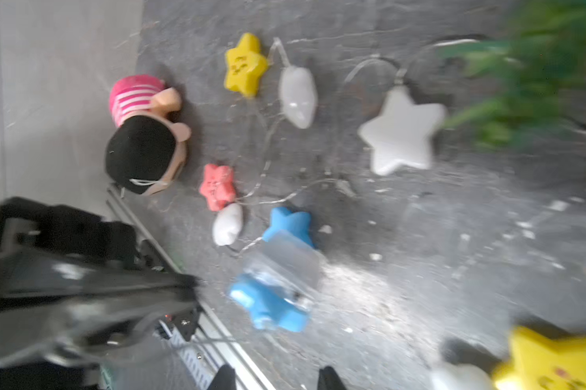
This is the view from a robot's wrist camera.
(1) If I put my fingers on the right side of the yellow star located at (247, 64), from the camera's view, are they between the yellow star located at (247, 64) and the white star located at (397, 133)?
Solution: Yes
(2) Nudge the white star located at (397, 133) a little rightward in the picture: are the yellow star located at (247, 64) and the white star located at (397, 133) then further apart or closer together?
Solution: Further apart
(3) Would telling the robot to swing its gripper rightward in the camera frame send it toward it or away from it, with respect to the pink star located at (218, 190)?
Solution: Away from it
